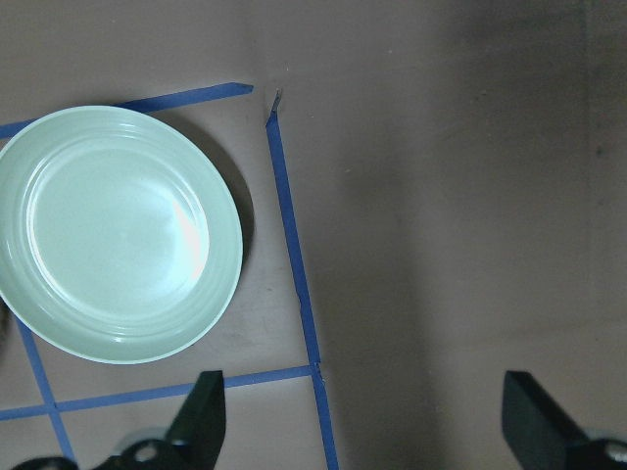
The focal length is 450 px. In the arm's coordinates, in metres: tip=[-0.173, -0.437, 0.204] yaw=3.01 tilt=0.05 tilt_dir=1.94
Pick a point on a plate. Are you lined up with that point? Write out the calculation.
Plate: at (120, 230)
Where the gripper would land: (327, 267)
Offset right in the image ≈ -0.162 m
Offset up in the image ≈ 0.036 m
Image right, in the arm's axes = (cos(yaw), sin(yaw)) = (cos(3.01), sin(3.01)) = (-0.991, 0.131)
Image up, in the arm's axes = (-sin(yaw), cos(yaw)) = (-0.131, -0.991)
Move = offset right × image right + offset up × image up = -0.162 × (-0.991, 0.131) + 0.036 × (-0.131, -0.991) = (0.156, -0.057) m
New position = tip + move = (-0.173, -0.437) + (0.156, -0.057) = (-0.017, -0.494) m
Length of the move = √(0.156² + (-0.057)²) = 0.166 m
Lined up (within 0.02 m)? 0.166 ≥ 0.02, so no
